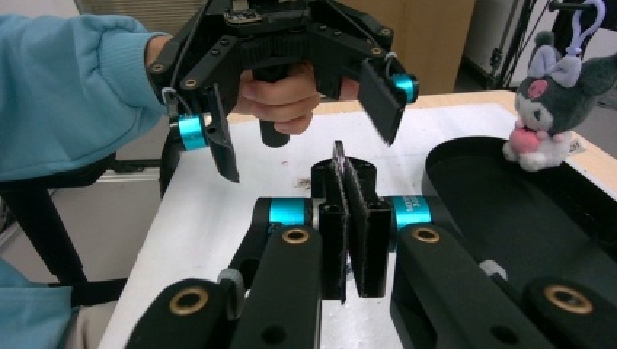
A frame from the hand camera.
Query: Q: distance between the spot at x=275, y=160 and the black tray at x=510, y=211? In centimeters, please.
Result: 27.7
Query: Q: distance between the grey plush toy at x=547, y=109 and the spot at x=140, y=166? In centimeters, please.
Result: 162.7
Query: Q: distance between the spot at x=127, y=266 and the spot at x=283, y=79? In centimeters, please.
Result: 113.4
